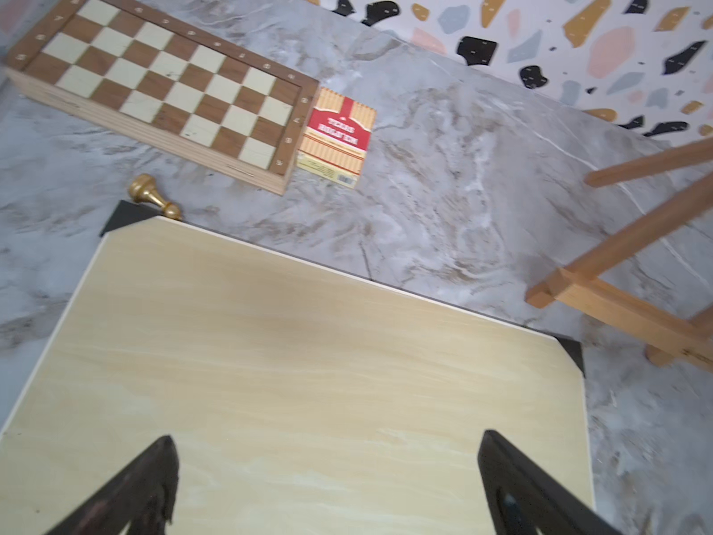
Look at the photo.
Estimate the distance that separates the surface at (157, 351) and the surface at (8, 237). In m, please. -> 0.140 m
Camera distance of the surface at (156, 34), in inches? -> 10.5 in
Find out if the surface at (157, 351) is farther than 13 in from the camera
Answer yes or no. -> no
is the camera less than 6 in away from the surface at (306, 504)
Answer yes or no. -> no
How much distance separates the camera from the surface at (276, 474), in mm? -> 210 mm
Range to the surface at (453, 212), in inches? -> 13.6 in
